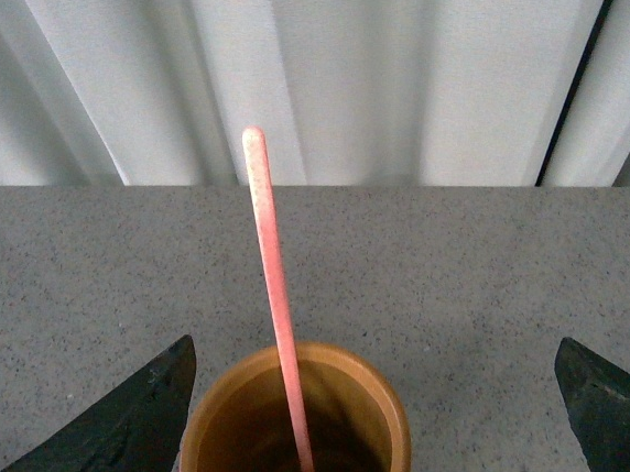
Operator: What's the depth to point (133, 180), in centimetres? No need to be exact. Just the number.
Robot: 47
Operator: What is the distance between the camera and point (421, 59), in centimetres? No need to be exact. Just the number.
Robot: 37
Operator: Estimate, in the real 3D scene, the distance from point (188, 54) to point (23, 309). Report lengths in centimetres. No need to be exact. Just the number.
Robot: 26
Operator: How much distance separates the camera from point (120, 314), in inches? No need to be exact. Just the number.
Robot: 14
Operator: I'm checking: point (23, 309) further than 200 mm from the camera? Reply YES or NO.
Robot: YES
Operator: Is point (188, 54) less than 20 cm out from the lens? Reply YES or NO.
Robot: NO
